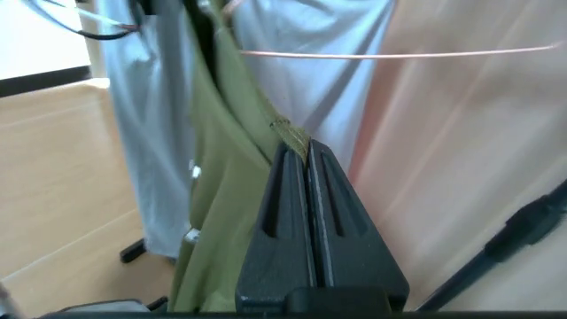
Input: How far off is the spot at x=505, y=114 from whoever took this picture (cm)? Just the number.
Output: 47.5
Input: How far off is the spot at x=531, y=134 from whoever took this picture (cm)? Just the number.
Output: 46.5
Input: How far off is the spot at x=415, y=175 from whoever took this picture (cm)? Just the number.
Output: 62.4
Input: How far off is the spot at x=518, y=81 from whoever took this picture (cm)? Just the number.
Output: 44.4
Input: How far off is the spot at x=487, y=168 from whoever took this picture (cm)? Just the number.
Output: 52.9
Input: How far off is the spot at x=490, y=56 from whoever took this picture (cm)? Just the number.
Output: 45.1
